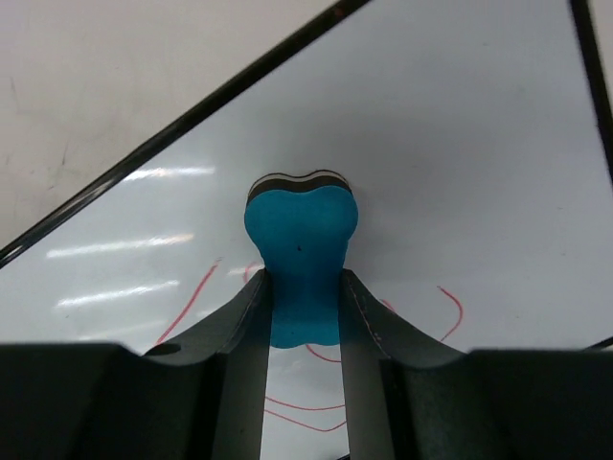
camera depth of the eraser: 14 centimetres
